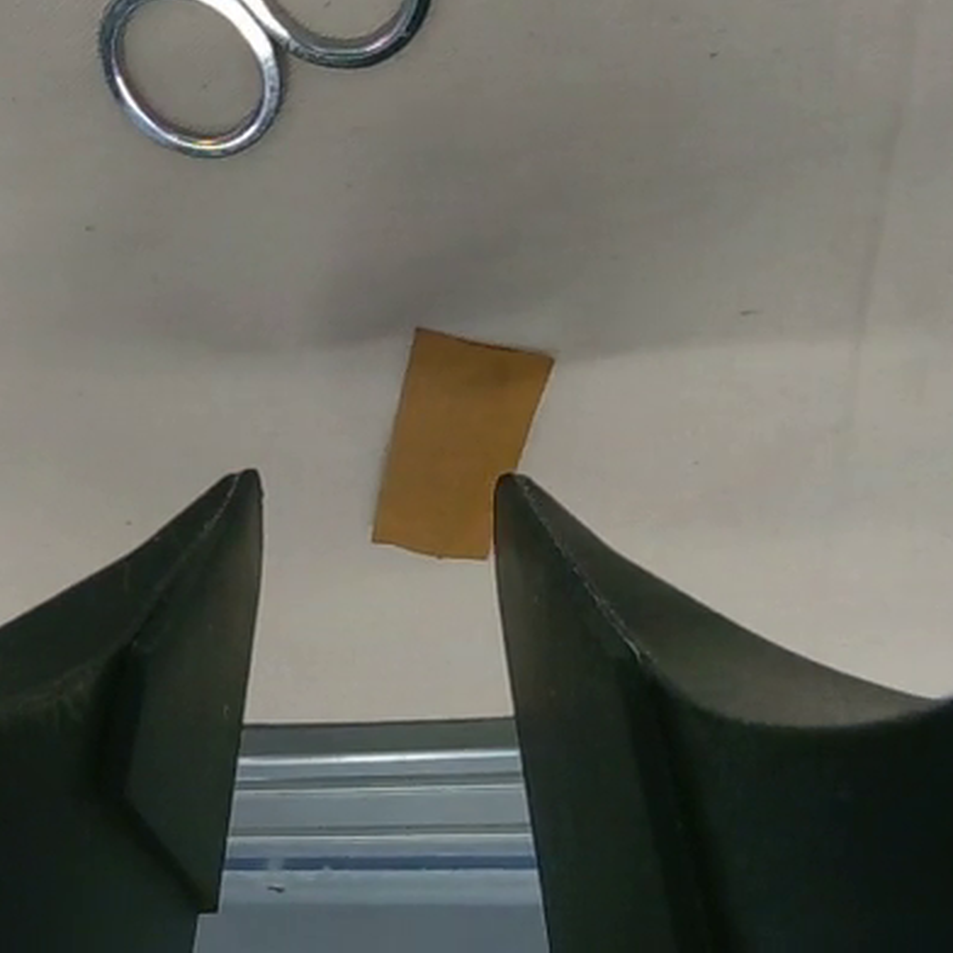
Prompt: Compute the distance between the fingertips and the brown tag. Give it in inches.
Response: 1.5 inches

